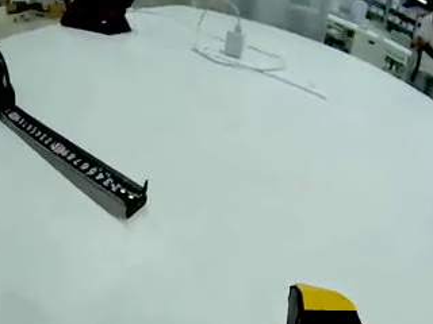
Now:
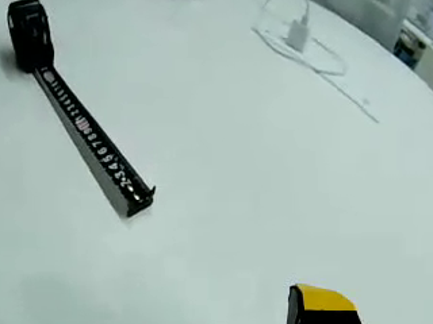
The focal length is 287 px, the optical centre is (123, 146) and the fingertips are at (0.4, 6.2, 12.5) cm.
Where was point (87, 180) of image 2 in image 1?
[73, 194]
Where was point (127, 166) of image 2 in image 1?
[114, 173]
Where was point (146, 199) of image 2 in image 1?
[141, 196]
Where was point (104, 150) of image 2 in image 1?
[87, 165]
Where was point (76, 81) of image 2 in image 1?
[42, 113]
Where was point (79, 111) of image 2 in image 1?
[52, 138]
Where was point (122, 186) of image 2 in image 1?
[114, 191]
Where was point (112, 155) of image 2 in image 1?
[96, 167]
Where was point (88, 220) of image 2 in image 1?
[80, 228]
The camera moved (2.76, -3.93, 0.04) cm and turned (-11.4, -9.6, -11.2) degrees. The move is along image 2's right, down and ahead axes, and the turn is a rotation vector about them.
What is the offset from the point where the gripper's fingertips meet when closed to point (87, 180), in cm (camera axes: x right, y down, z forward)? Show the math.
Match in image 1: (73, 194)
Lens distortion: small
With the camera's turn undone = (73, 194) rotated by (11.4, 9.6, 11.2) degrees = (119, 131)
Parallax in y = 131 - 180 = -49 px
Pixels from centre = 131 - 146 = -15 px
Depth = (focal length × move down - pixels from centre × move ahead) / parallax = (287 × (-3.93) - (-15) × 0.04) / (-49) = (-1127.91 - (-0.6)) / (-49) = -1127.31 / (-49) = 23.0 cm
Right of the camera = (x - centre x) × depth / focal length = (87 - 123) × 23.0 / 287 = -2.9 cm
Down from the camera = (y - centre y) × depth / focal length = (180 - 146) × 23.0 / 287 = 2.7 cm
Offset = (right, down, depth) - fingertips = (-2.9, 2.7, 23.0) - (0.4, 6.2, 12.5) = (-3.3, -3.5, 10.5) cm
Is that point where the fingertips would close? no
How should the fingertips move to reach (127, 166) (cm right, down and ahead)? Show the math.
Match in image 1: (114, 173)
Lens distortion: small
With the camera's turn undone = (114, 173) rotated by (11.4, 9.6, 11.2) degrees = (163, 118)
Parallax in y = 118 - 166 = -48 px
Pixels from centre = 118 - 146 = -28 px
Depth = (focal length × move down - pixels from centre × move ahead) / parallax = (287 × (-3.93) - (-28) × 0.04) / (-48) = (-1127.91 - (-1.12)) / (-48) = -1126.79 / (-48) = 23.5 cm
Right of the camera = (x - centre x) × depth / focal length = (127 - 123) × 23.5 / 287 = 0.3 cm
Down from the camera = (y - centre y) × depth / focal length = (166 - 146) × 23.5 / 287 = 1.6 cm
Offset = (right, down, depth) - fingertips = (0.3, 1.6, 23.5) - (0.4, 6.2, 12.5) = (-0.1, -4.6, 11.0) cm
Is that point where the fingertips would close? no
